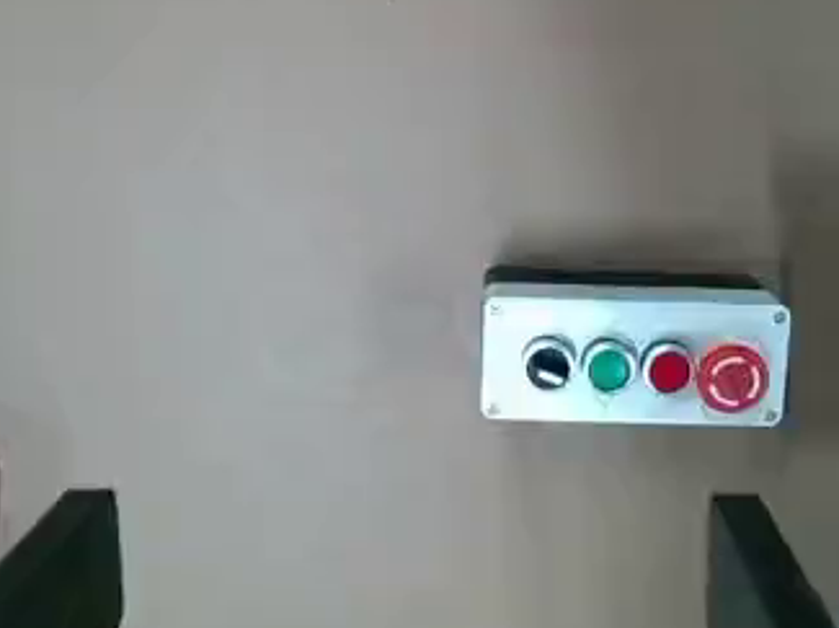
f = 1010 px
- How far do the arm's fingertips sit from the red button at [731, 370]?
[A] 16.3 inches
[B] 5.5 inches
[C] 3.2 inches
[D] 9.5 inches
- [A]
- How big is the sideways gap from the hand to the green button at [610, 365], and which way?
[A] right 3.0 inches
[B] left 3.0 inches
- [A]
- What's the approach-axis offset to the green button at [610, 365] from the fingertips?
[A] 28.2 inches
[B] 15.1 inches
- [B]
